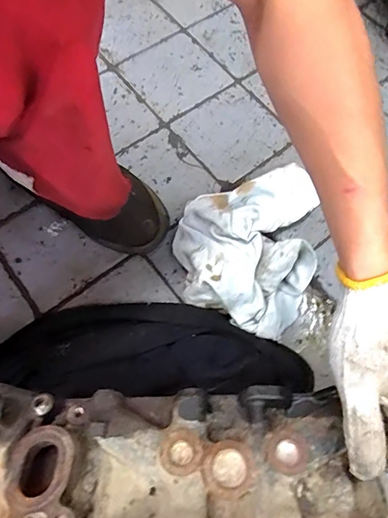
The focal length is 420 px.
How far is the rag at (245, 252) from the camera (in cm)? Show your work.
Endpoints: (277, 168), (276, 340)
Physical size ≈ 23.3 cm
Size in the image = √((277 - 276)² + (340 - 168)²) = 172 px
Depth = focal length × physical size / size in the image = 420 × 23.3 / 172 = 56.9 cm
